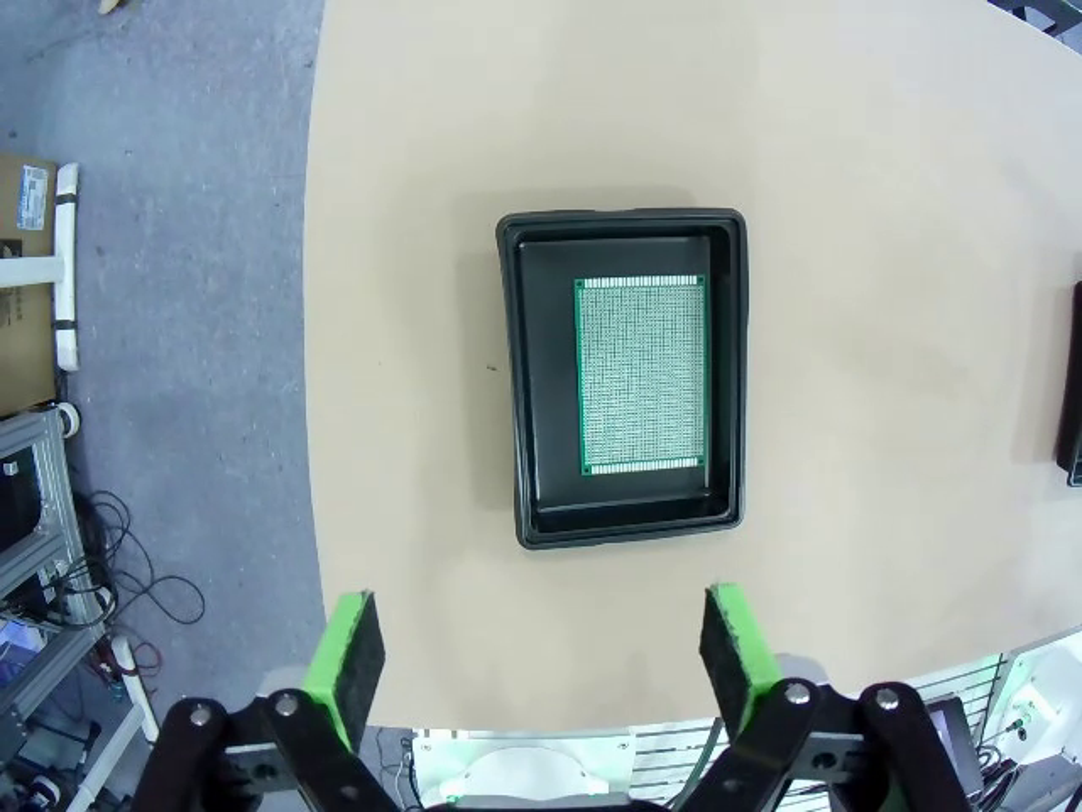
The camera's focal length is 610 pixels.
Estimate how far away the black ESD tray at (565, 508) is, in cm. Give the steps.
True size ~ 19.0 cm
Edge pixels: (619, 211), (642, 539)
Size in the image = sqrt((642 - 619)**2 + (539 - 211)**2) = 329 px
Distance = focal length * true size / size in the image = 610 * 19.0 / 329 = 35.2 cm
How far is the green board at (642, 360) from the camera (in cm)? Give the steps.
True size ~ 11.9 cm
Edge pixels: (640, 276), (645, 470)
Size in the image = sqrt((645 - 640)**2 + (470 - 276)**2) = 194 px
Distance = focal length * true size / size in the image = 610 * 11.9 / 194 = 37.4 cm
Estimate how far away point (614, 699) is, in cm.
42.0
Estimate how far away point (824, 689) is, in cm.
9.9
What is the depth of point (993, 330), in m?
0.377
